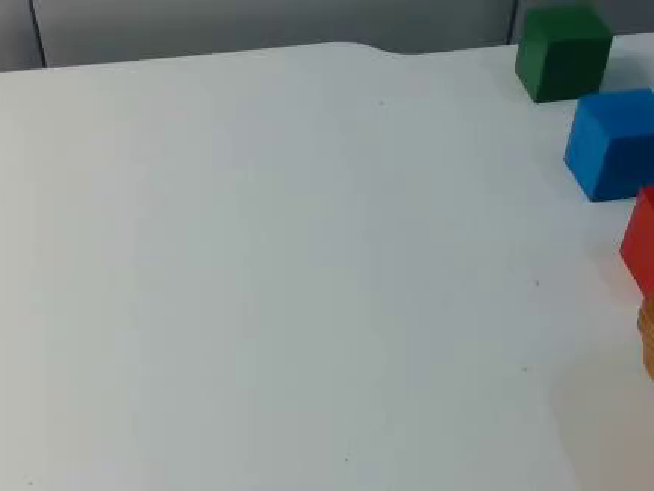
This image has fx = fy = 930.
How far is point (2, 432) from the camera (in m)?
0.503
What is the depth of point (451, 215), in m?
0.612
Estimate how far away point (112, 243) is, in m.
0.605
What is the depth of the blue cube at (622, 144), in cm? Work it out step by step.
Actual size ~ 6.6 cm
Opposite edges: (617, 93), (628, 195)
Size in the image = sqrt((628 - 617)**2 + (195 - 93)**2) = 103 px
Depth = focal length * actual size / size in the image = 930 * 6.6 / 103 = 59.6 cm
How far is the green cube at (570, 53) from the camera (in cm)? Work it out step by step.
Actual size ~ 6.3 cm
Opposite edges: (518, 53), (607, 53)
Size in the image = 607 - 518 = 89 px
Depth = focal length * actual size / size in the image = 930 * 6.3 / 89 = 65.8 cm
